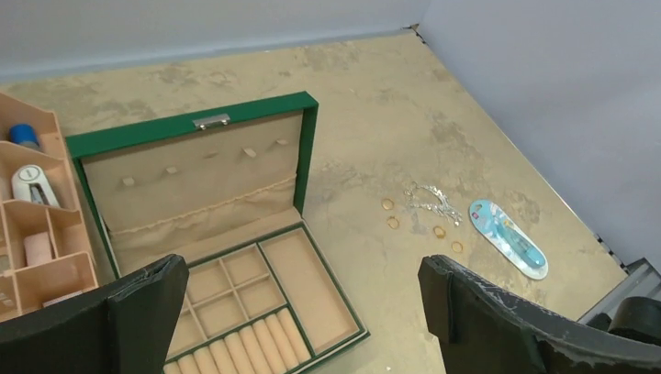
Can you tell how far the spot at pixel 290,35 is from the camera?
a. 43.0 centimeters
b. 82.5 centimeters
b
Estimate the distance between the camera and the spot at pixel 515,239.
a. 42.4 centimeters
b. 67.7 centimeters
c. 16.6 centimeters
d. 26.6 centimeters
b
Which of the spot at pixel 488,299 and the spot at pixel 431,279 is the camera farther from?
a. the spot at pixel 431,279
b. the spot at pixel 488,299
a
How distant is the spot at pixel 515,239 from the spot at pixel 488,299?
a. 14.2 centimeters
b. 137.7 centimeters
c. 30.2 centimeters
d. 64.5 centimeters
d
